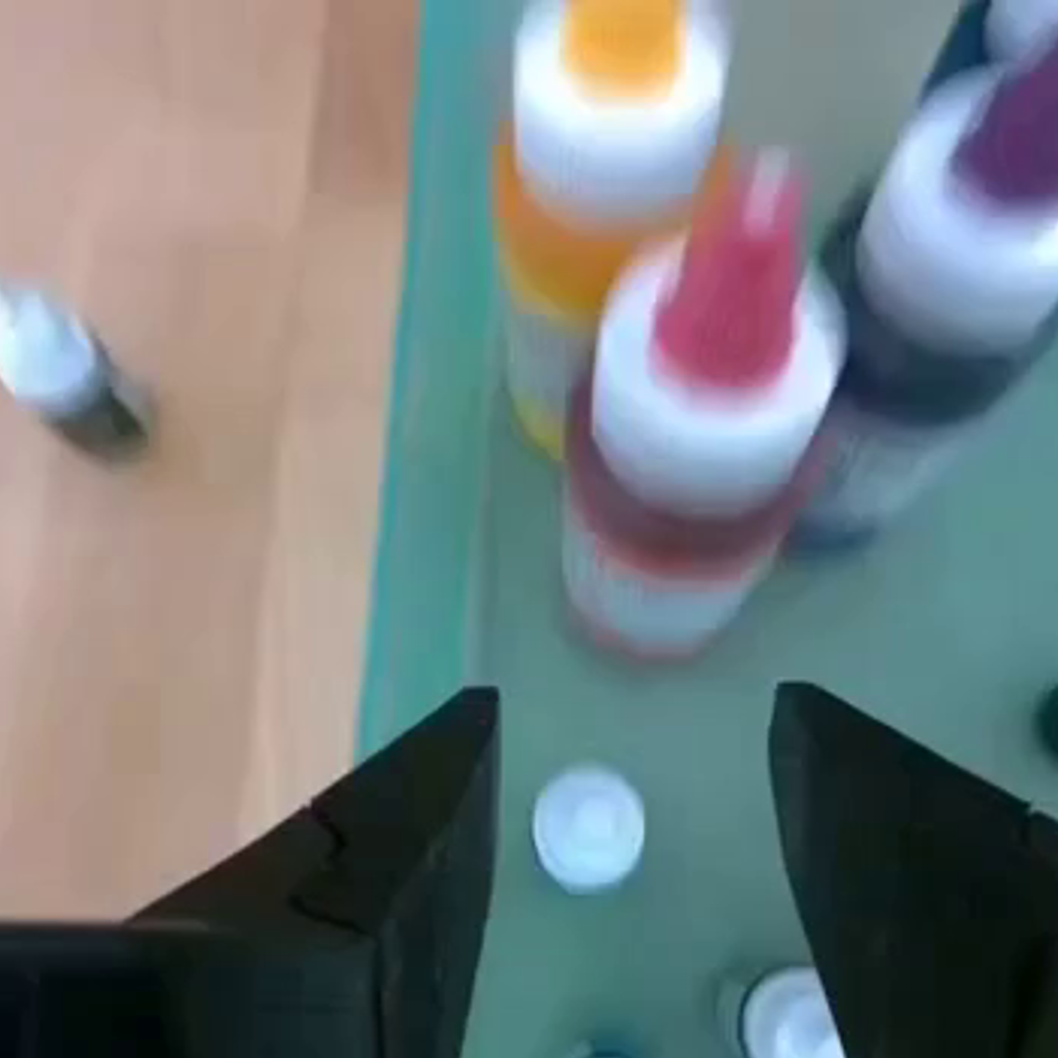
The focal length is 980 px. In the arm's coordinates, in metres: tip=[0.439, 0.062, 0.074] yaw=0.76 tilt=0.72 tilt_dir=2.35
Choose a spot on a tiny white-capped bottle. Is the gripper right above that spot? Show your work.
Tiny white-capped bottle: pixel (46, 358)
Where the gripper would land: (629, 783)
Gap right in the picture ≈ -0.106 m
Gap up in the picture ≈ 0.077 m
Picture right, in the arm's axes = (cos(yaw), sin(yaw)) = (cos(0.76), sin(0.76)) = (0.725, 0.689)
Picture up, in the arm's axes = (-sin(yaw), cos(yaw)) = (-0.689, 0.725)
Move = gap right × picture right + gap up × picture up = -0.106 × (0.725, 0.689) + 0.077 × (-0.689, 0.725) = (-0.130, -0.017) m
New position = tip + move = (0.439, 0.062) + (-0.130, -0.017) = (0.309, 0.045) m
Distance to move = √((-0.130)² + (-0.017)²) = 0.131 m
Lined up (within 0.02 m)? 0.131 ≥ 0.02, so no
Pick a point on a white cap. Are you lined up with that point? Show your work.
White cap: pixel (590, 826)
Where the gripper would land: (629, 783)
Gap right in the picture ≈ -0.007 m
Gap up in the picture ≈ -0.007 m
Picture right, in the arm's axes = (cos(yaw), sin(yaw)) = (cos(0.76), sin(0.76)) = (0.725, 0.689)
Picture up, in the arm's axes = (-sin(yaw), cos(yaw)) = (-0.689, 0.725)
Move = gap right × picture right + gap up × picture up = -0.007 × (0.725, 0.689) + (-0.007) × (-0.689, 0.725) = (0.000, -0.010) m
New position = tip + move = (0.439, 0.062) + (0.000, -0.010) = (0.439, 0.052) m
Distance to move = √(0.000² + (-0.010)²) = 0.010 m
Lined up (within 0.02 m)? 0.010 < 0.02, so yes
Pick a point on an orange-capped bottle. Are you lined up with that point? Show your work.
Orange-capped bottle: pixel (612, 146)
Where the gripper would land: (629, 783)
Gap right in the picture ≈ -0.003 m
Gap up in the picture ≈ 0.066 m
Picture right, in the arm's axes = (cos(yaw), sin(yaw)) = (cos(0.76), sin(0.76)) = (0.725, 0.689)
Picture up, in the arm's axes = (-sin(yaw), cos(yaw)) = (-0.689, 0.725)
Move = gap right × picture right + gap up × picture up = -0.003 × (0.725, 0.689) + 0.066 × (-0.689, 0.725) = (-0.048, 0.046) m
New position = tip + move = (0.439, 0.062) + (-0.048, 0.046) = (0.391, 0.108) m
Distance to move = √((-0.048)² + 0.046²) = 0.066 m
Lined up (within 0.02 m)? 0.066 ≥ 0.02, so no
